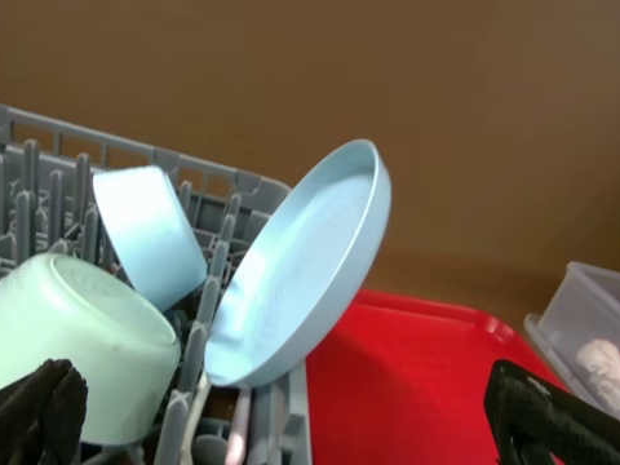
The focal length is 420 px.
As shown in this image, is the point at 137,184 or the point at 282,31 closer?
the point at 137,184

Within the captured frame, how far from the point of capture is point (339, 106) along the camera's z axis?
1.906 ft

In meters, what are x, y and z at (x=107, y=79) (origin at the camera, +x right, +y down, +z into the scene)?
(-0.256, -0.194, 0.514)

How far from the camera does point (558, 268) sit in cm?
79.3

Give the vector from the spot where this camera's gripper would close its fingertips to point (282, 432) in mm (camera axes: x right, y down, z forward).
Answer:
(-7, 63, 108)

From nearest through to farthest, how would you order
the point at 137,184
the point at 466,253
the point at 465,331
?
the point at 137,184, the point at 465,331, the point at 466,253

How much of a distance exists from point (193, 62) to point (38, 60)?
187 millimetres

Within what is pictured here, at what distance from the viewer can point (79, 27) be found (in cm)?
48.2

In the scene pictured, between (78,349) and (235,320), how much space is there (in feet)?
0.497

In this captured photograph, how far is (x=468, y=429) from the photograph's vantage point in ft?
1.207

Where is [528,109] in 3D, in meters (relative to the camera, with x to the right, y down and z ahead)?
(0.322, -0.182, 0.633)

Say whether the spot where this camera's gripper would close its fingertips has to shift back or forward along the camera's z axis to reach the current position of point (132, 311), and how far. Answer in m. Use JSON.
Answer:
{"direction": "forward", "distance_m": 0.133}

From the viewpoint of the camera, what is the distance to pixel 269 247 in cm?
35.4

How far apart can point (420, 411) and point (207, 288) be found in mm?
221

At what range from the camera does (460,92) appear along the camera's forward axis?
1.976ft

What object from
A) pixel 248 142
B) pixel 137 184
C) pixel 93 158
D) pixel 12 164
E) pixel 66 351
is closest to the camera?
pixel 66 351

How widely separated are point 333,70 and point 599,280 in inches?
17.08

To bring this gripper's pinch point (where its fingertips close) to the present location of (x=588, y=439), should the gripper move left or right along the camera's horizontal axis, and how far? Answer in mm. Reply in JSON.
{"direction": "right", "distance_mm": 49}

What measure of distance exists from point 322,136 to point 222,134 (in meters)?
0.139

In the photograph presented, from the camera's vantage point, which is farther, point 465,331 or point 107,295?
point 465,331

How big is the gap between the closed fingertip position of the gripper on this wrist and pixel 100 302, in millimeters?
150

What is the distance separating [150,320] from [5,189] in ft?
0.794

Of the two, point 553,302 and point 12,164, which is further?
point 553,302

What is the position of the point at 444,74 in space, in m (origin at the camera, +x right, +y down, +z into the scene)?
(0.185, -0.218, 0.586)

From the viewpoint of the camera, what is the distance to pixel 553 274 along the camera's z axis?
0.797 m

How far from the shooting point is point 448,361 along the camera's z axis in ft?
1.470

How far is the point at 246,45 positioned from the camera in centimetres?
52.4
